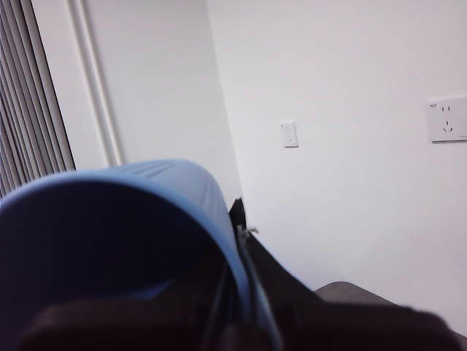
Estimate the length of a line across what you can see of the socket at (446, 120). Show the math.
True size ≈ 9.1 cm
Opposite edges: (446, 98), (446, 142)
Apparent size = 142 - 98 = 44 px
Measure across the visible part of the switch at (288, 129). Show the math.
True size ≈ 8.9 cm
Opposite edges: (287, 120), (291, 147)
Apparent size = sqrt((291 - 287)^2 + (147 - 120)^2) = 27 px
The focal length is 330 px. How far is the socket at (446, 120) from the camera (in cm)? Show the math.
Depth = focal length * true size / apparent size = 330 * 9.1 / 44 = 68.2 cm
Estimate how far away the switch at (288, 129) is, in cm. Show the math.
Depth = focal length * true size / apparent size = 330 * 8.9 / 27 = 108.8 cm
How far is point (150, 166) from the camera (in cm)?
15.6
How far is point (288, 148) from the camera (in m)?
1.143
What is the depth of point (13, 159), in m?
1.408
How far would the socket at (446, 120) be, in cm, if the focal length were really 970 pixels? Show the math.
Depth = focal length * true size / apparent size = 970 * 9.1 / 44 = 200.6 cm
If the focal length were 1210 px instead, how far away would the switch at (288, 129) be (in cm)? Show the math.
Depth = focal length * true size / apparent size = 1210 * 8.9 / 27 = 398.9 cm
